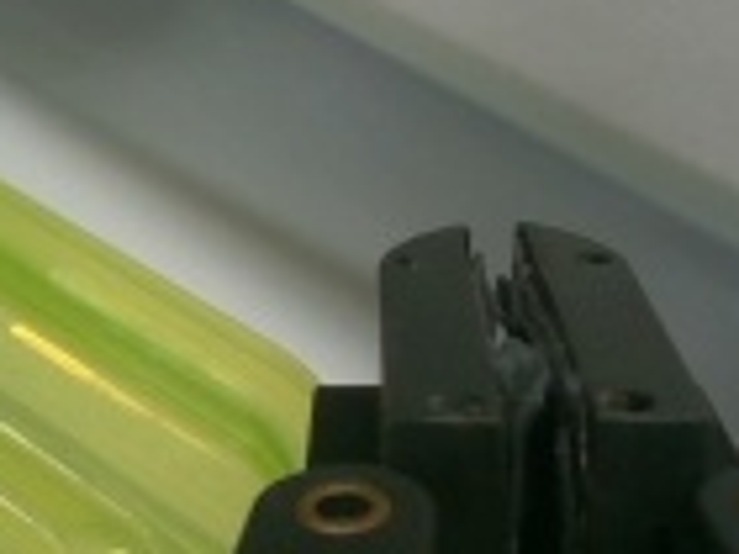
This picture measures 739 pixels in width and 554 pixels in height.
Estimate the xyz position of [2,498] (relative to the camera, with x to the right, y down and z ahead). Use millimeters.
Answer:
(-53, 32, 168)

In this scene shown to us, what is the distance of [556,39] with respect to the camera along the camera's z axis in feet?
0.557

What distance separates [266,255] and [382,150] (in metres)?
0.026

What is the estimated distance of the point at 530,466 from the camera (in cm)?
8.7

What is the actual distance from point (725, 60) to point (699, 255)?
0.028 meters

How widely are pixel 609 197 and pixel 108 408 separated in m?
0.082

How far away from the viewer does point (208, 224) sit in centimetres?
18.1

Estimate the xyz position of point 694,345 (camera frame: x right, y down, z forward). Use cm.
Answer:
(4.5, 1.0, 16.0)

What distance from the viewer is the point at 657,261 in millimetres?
167

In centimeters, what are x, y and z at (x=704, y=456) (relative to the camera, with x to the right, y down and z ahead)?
(2.3, 1.2, 7.8)

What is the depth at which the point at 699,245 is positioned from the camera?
167mm

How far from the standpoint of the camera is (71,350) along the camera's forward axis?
0.178 meters

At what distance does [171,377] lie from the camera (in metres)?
0.175

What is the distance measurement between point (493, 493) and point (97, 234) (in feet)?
0.385

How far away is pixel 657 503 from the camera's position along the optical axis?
77 mm

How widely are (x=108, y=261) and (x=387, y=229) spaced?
0.144 ft

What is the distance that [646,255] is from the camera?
0.550 feet
